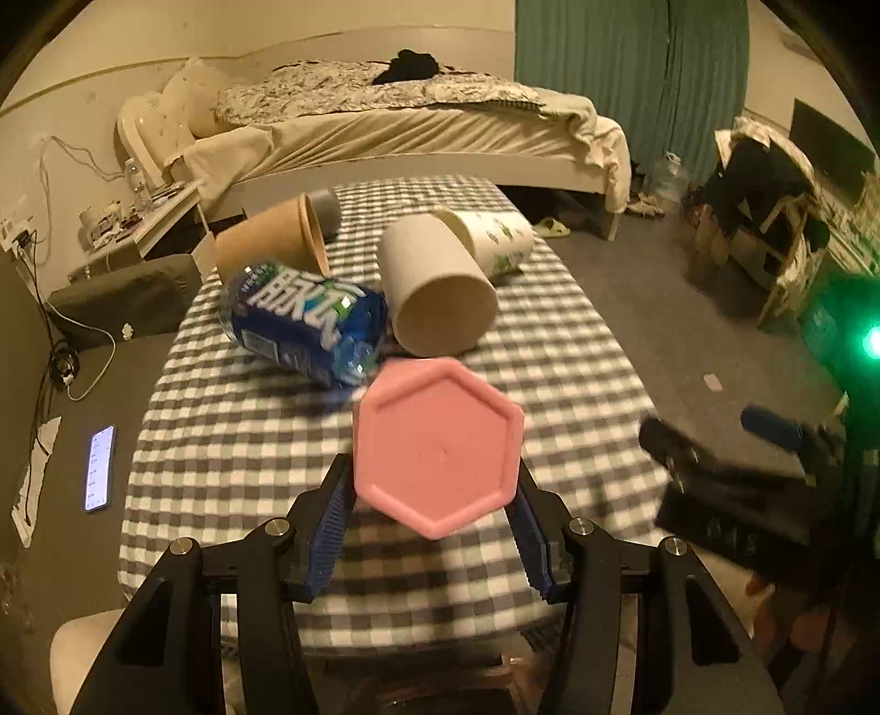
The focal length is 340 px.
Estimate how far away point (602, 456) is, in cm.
18.7
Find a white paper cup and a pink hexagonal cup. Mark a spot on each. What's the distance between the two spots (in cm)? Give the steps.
White paper cup: pixel (441, 298), depth ~ 20.2 cm
Pink hexagonal cup: pixel (438, 438), depth ~ 8.9 cm
Gap in the image plane ~ 6.4 cm
Depth gap = 20.2 - 8.9 = 11.3 cm
Distance = sqrt(gap in the image plane**2 + depth gap**2) = sqrt(6.4**2 + 11.3**2) = 13.0 cm
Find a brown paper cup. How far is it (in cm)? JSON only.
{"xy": [285, 234], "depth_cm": 23.5}
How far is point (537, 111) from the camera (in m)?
0.93
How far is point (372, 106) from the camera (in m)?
0.95
